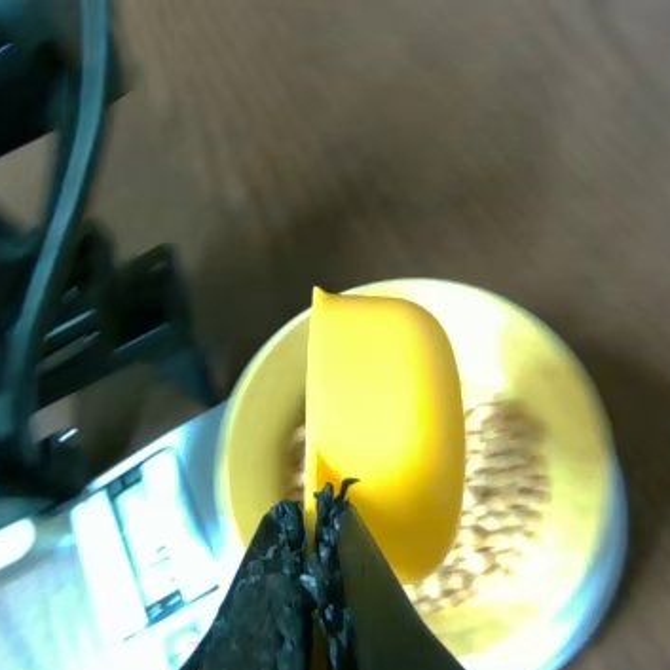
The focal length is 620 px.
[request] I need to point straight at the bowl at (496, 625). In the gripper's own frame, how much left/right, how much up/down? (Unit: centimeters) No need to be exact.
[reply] 6 centimeters right, 8 centimeters down
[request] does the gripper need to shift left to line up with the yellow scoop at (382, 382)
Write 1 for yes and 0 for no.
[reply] 0
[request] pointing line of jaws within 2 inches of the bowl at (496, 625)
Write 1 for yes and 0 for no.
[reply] 0
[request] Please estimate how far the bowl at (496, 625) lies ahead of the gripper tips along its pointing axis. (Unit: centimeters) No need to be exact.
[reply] 5 centimeters
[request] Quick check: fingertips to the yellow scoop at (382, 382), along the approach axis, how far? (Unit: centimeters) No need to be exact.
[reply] 3 centimeters
